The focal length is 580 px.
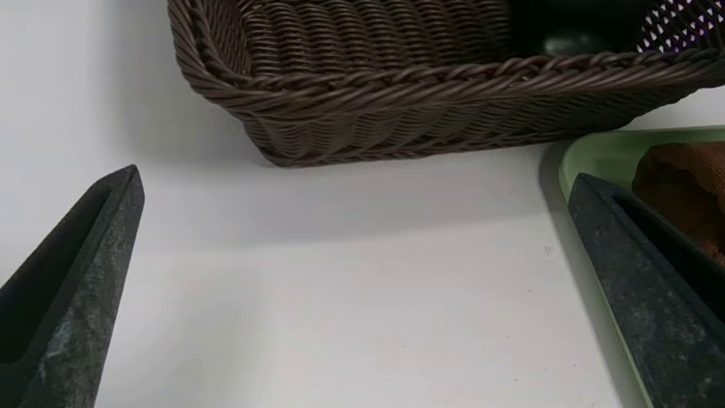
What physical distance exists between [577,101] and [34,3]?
35.9cm

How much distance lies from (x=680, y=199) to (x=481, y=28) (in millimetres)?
177

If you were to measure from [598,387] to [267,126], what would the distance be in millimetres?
200

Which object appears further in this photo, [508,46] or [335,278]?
[508,46]

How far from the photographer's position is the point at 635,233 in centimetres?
10.3

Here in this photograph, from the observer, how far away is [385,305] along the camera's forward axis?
0.958ft

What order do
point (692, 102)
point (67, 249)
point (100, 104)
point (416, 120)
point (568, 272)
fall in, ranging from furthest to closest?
point (692, 102)
point (100, 104)
point (568, 272)
point (416, 120)
point (67, 249)

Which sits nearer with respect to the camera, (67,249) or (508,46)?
(67,249)

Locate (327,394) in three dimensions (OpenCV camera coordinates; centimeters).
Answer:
(-1.7, 8.8, 26.5)

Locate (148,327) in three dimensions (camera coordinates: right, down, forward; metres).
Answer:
(-0.104, 0.060, 0.270)

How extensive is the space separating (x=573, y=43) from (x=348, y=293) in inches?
7.35

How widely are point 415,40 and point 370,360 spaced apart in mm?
221

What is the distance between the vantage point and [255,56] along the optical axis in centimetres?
35.6

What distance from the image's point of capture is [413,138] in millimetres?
321

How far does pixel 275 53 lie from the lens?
36.1cm

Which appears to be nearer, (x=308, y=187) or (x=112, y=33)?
(x=308, y=187)

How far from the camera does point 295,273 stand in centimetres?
29.5

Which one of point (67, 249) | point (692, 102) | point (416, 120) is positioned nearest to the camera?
point (67, 249)

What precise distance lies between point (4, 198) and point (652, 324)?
316mm

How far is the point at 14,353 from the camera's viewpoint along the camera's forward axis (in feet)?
0.24

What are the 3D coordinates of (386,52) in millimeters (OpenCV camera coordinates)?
(15, -99, 381)

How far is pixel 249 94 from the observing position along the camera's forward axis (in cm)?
22.9

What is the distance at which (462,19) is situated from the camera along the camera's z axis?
41.1cm
